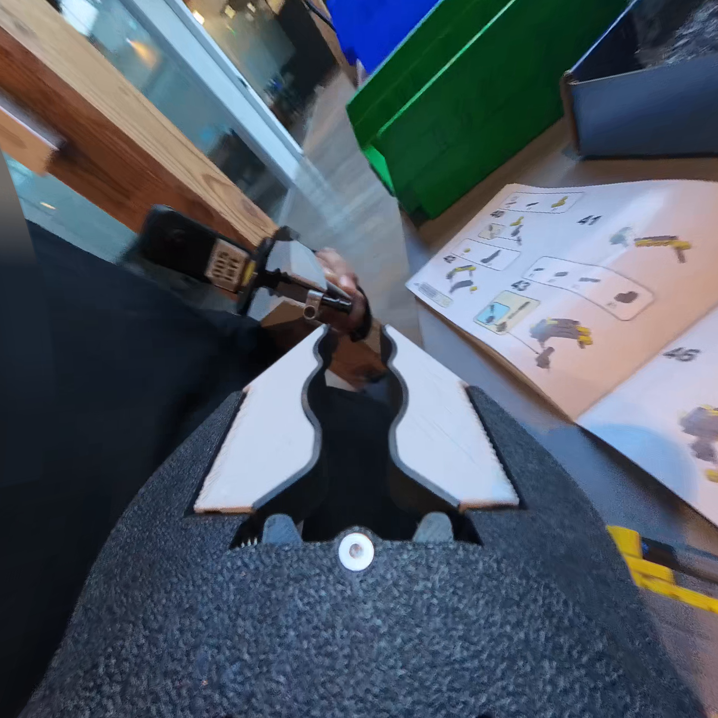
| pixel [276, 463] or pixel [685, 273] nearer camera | pixel [276, 463] |
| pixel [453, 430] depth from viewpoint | 8.1 centimeters |
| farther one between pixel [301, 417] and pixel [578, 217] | pixel [578, 217] |
